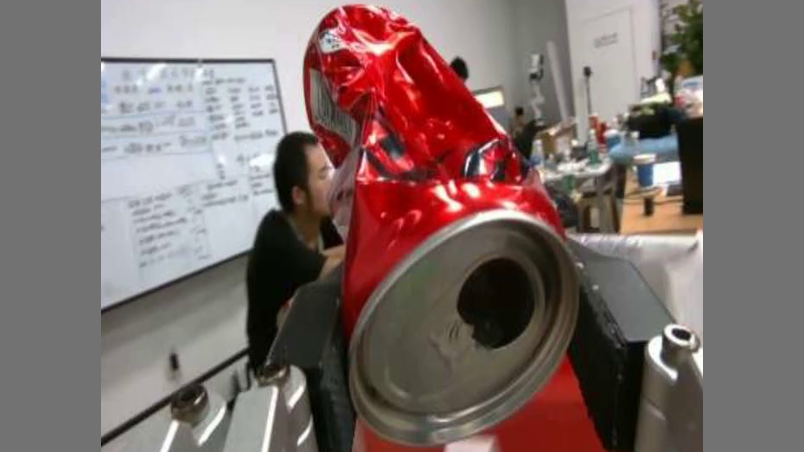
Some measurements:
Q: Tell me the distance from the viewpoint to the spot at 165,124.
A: Measured from the camera, the spot at 165,124 is 7.6 feet away.
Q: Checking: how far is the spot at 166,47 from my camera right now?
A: The depth of the spot at 166,47 is 8.0 feet.
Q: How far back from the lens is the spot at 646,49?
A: Looking through the camera, the spot at 646,49 is about 16.6 feet away.
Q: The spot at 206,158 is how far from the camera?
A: The camera depth at the spot at 206,158 is 8.1 feet.
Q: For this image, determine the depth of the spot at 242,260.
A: The camera depth at the spot at 242,260 is 9.2 feet.
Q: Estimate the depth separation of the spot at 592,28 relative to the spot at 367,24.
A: The front-to-back separation from the spot at 367,24 back to the spot at 592,28 is 17.3 feet.
